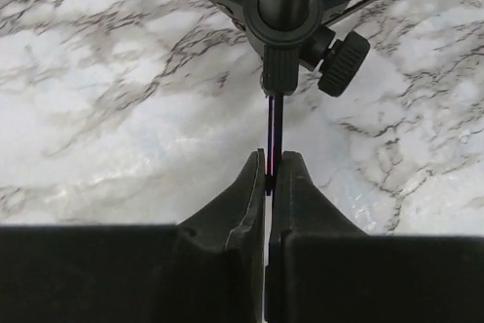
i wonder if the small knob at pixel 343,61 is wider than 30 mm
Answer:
nope
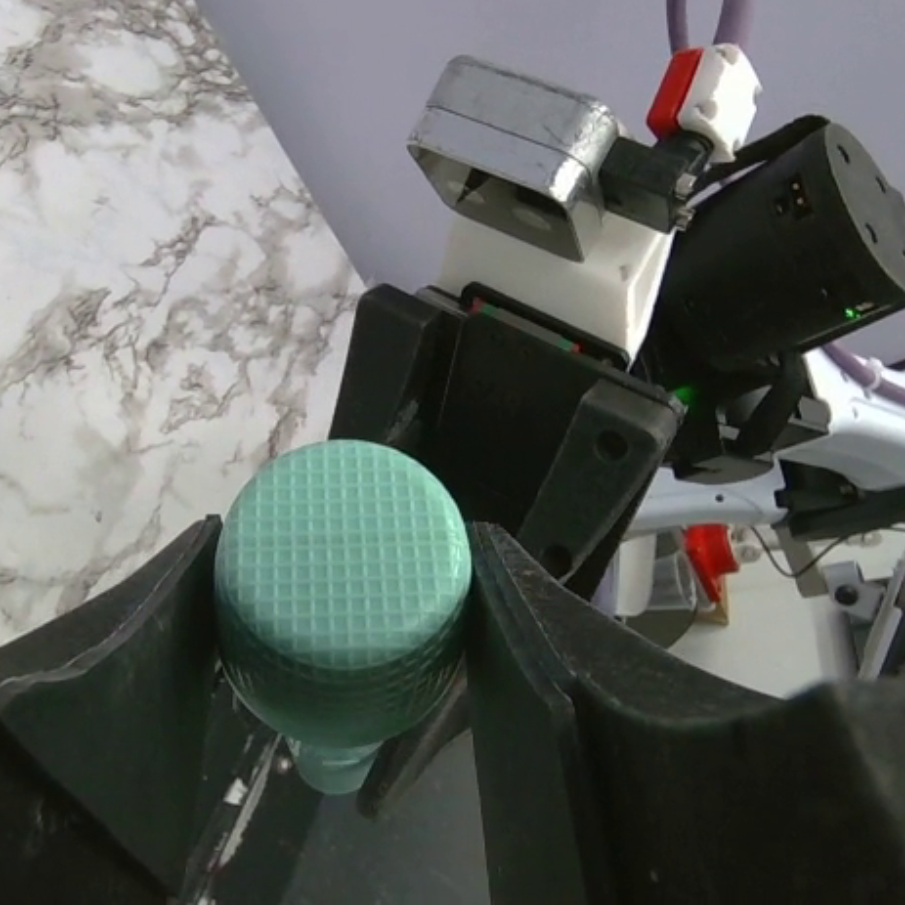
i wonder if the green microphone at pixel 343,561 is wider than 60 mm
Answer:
nope
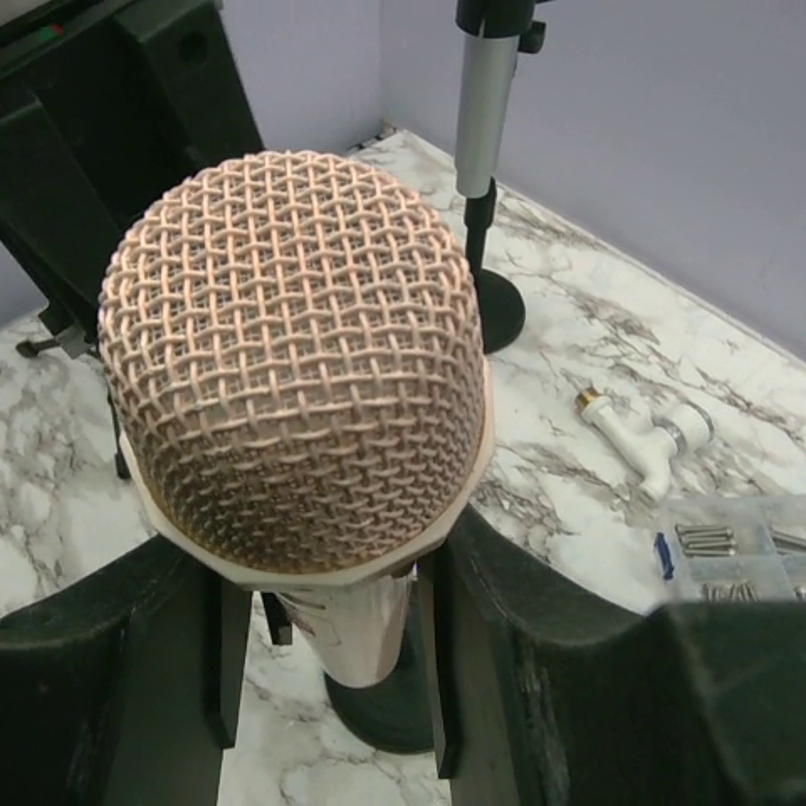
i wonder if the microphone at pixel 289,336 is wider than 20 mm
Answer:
yep
